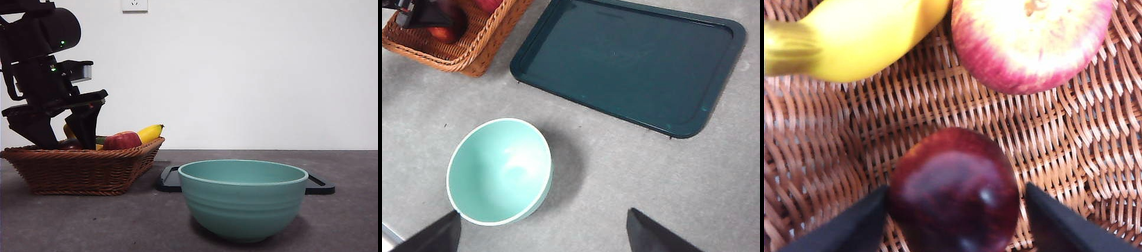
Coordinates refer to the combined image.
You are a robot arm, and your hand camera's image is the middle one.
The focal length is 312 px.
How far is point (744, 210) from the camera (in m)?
0.294
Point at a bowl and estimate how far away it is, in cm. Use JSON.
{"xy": [500, 169], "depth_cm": 37.1}
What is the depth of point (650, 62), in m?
0.386
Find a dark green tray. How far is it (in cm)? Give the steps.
Position in the image: (631, 58)
Endpoints: (538, 20), (723, 86)
Size in the image = sqrt((723 - 538)^2 + (86 - 20)^2) = 196 px
True size ≈ 27.0 cm
Distance from the camera = focal length * true size / size in the image = 312 * 27.0 / 196 = 43.0 cm
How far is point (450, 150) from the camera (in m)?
0.429
